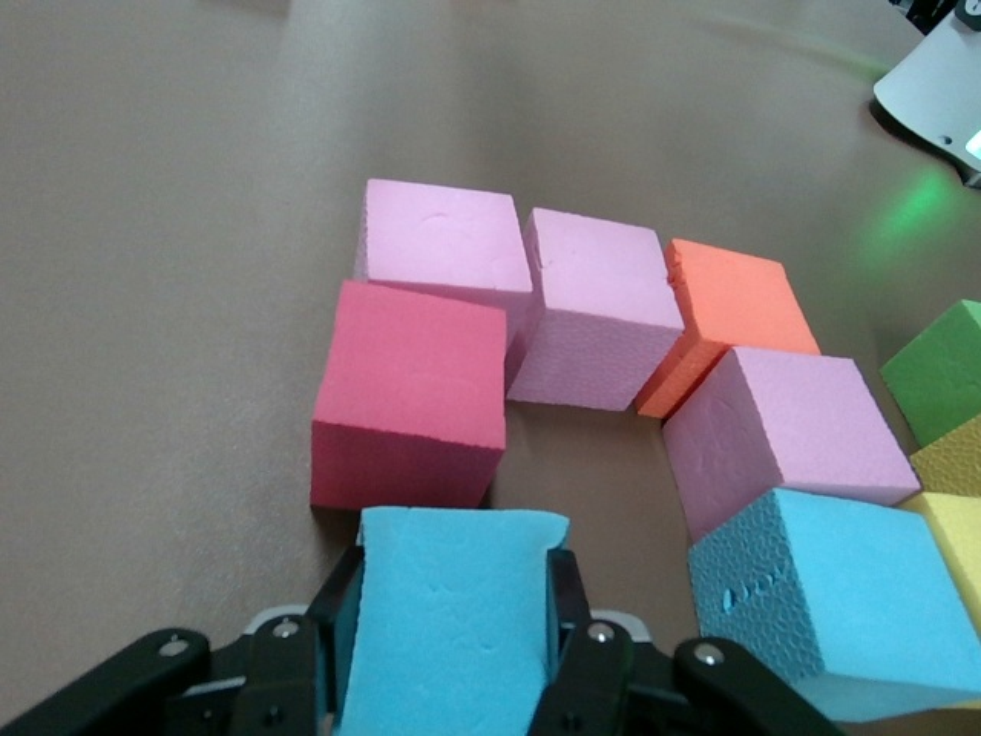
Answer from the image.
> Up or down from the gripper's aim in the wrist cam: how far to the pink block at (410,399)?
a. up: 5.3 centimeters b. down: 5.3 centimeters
a
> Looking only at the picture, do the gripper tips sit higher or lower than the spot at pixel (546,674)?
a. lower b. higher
b
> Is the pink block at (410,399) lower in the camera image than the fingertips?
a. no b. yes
a
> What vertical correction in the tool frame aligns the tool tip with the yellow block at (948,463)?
up: 0.6 centimeters
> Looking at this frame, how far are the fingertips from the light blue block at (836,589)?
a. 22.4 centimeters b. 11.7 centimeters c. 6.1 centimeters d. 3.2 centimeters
b
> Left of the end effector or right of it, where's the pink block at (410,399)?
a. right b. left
b
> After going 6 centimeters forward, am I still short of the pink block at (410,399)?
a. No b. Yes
a
